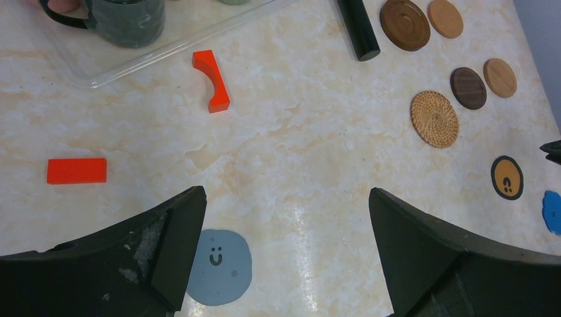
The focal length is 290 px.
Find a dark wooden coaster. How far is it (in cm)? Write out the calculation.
Pixel: (466, 82)
Endpoints: (458, 68), (478, 108)
Span in the image = sqrt((478 - 458)**2 + (108 - 68)**2) = 45 px
True span ~ 8.8 cm
Distance from the camera = focal length * true span / span in the image = 290 * 8.8 / 45 = 56.7 cm
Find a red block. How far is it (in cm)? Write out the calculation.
Pixel: (69, 171)
Endpoints: (76, 159), (77, 183)
Span in the image = sqrt((77 - 76)**2 + (183 - 159)**2) = 24 px
True span ~ 2.6 cm
Distance from the camera = focal length * true span / span in the image = 290 * 2.6 / 24 = 31.4 cm
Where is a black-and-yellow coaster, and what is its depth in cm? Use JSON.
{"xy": [507, 176], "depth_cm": 54.2}
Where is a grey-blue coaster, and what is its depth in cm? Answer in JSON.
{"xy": [221, 271], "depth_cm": 33.1}
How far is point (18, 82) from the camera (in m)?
0.306
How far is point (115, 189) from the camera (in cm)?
31.4
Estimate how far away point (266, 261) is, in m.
0.353
